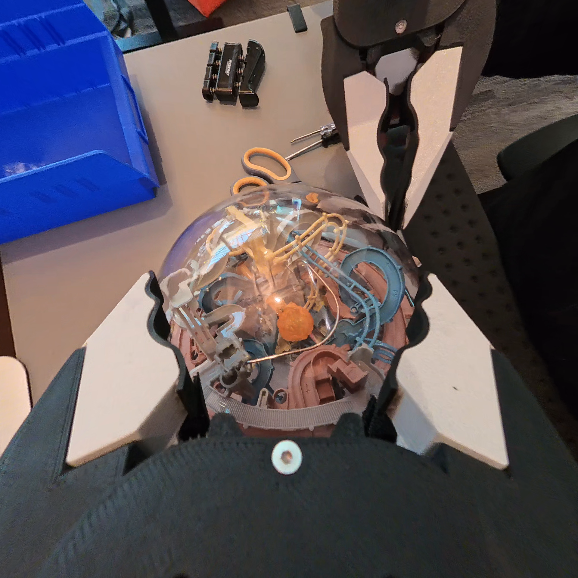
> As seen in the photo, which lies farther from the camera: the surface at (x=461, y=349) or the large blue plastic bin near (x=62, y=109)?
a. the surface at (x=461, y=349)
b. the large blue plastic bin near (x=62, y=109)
b.
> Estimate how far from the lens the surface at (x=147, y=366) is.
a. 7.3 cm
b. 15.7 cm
a.
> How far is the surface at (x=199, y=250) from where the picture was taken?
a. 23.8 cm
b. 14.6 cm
b.
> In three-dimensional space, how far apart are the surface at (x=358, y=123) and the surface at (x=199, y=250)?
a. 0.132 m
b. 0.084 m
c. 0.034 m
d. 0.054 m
a.
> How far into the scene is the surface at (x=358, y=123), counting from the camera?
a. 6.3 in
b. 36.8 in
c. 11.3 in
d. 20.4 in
a.
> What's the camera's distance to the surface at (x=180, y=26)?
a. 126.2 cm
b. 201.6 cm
a.
